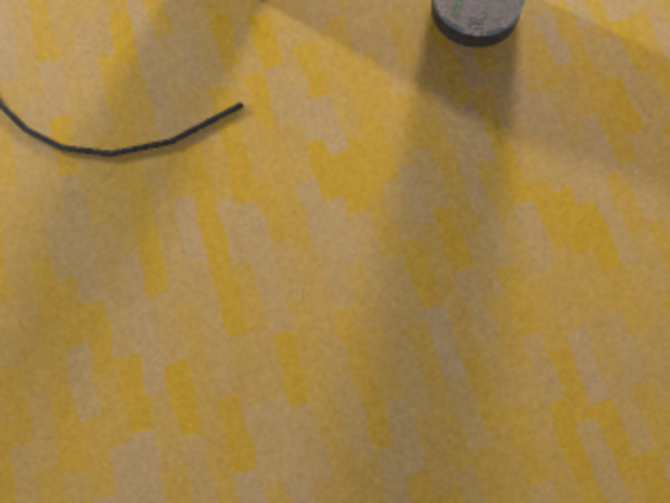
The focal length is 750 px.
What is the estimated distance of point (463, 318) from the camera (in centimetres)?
46.7

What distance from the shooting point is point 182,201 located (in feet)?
1.627

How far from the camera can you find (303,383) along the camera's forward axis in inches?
18.08

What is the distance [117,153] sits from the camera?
504mm
